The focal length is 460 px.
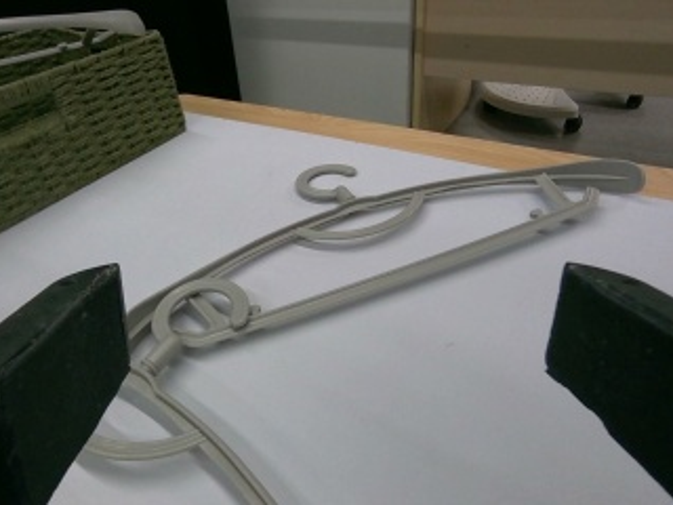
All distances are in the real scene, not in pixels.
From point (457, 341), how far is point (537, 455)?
0.074 meters

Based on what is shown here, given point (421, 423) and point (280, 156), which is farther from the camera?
point (280, 156)

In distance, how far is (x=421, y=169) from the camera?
442 mm

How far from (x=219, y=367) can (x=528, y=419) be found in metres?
0.172

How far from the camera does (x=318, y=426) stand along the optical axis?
0.241m

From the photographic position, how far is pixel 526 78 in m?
1.345

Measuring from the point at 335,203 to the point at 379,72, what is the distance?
1.231m

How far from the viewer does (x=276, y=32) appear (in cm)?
158.9

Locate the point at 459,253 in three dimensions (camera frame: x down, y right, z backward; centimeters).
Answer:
(0.1, 8.6, -33.2)

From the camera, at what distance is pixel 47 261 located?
36.8 centimetres

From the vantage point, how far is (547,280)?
31.6 cm

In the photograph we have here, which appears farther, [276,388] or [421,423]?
[276,388]

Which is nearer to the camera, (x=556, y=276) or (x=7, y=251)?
(x=556, y=276)

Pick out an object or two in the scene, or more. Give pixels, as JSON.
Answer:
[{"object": "slanted hanger", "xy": [440, 226]}]

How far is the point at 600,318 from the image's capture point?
0.083 m

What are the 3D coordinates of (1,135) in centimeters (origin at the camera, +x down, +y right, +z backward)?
(-10.7, -30.8, -39.1)

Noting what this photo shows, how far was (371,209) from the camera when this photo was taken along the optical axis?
0.391 metres

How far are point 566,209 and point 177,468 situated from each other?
31.6 cm
